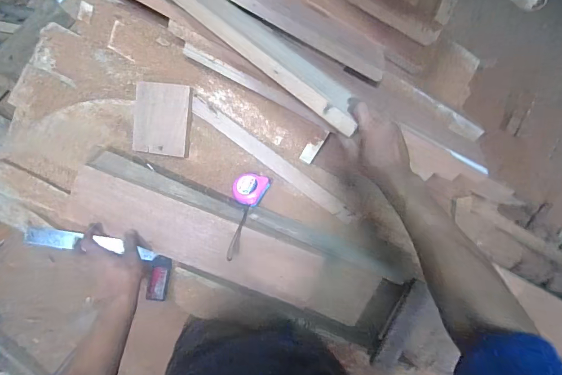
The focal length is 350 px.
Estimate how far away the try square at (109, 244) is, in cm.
74.9
